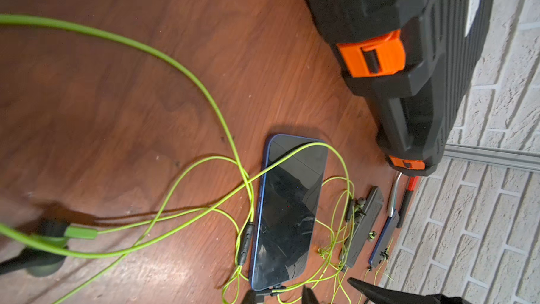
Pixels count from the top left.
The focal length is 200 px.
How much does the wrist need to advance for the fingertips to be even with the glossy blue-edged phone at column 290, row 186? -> 4.2in
